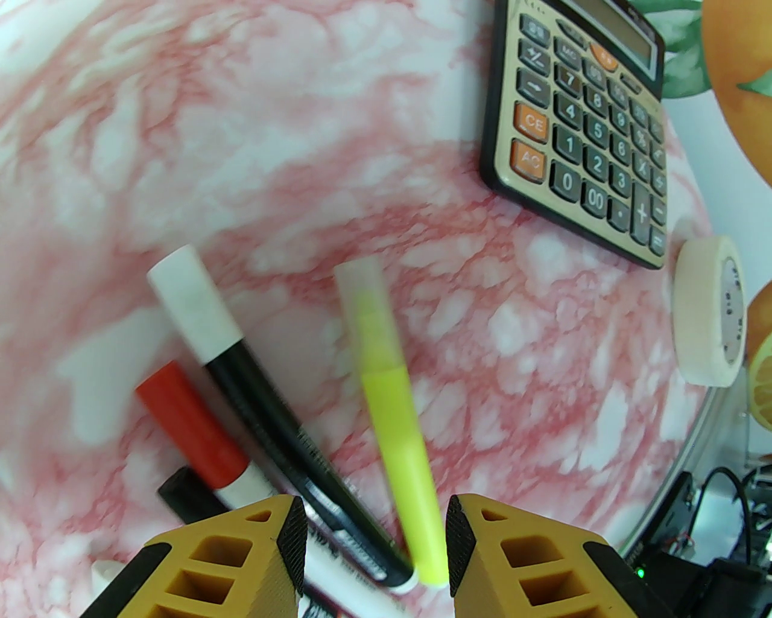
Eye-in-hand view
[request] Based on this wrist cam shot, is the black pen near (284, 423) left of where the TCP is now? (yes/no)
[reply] yes
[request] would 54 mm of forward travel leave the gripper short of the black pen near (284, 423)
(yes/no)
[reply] no
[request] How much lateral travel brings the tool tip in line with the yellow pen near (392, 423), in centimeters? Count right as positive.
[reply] +1.2
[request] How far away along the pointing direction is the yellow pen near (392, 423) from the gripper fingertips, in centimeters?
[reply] 3.6
